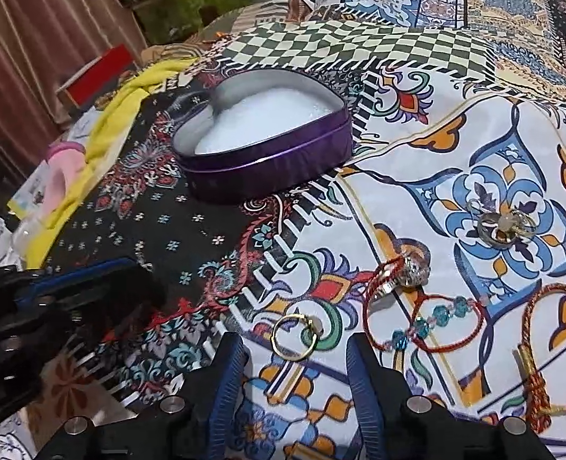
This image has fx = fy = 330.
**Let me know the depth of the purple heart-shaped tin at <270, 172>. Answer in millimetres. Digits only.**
168

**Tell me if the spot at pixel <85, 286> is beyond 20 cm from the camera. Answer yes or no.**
no

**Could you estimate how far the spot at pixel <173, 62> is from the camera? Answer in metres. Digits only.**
0.433

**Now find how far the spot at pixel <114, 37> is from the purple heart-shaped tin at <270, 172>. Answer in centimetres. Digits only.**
176.9

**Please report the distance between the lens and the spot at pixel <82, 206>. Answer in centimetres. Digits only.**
23.2

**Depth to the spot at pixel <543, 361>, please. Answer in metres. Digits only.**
0.095

